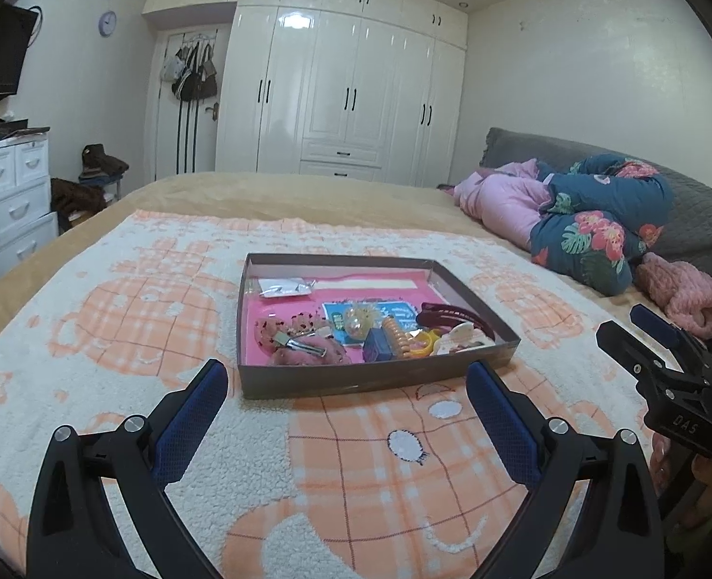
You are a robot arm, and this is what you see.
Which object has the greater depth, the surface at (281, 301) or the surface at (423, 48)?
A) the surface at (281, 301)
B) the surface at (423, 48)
B

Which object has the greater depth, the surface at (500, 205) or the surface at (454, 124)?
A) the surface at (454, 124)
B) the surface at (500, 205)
A

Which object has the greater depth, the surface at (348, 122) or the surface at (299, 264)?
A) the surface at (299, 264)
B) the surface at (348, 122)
B

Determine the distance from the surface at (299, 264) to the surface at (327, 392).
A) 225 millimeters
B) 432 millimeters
A

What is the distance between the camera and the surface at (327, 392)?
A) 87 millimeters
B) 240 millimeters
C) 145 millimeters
B

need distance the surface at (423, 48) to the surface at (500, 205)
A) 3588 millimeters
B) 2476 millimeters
B

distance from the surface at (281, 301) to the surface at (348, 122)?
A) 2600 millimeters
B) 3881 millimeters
A

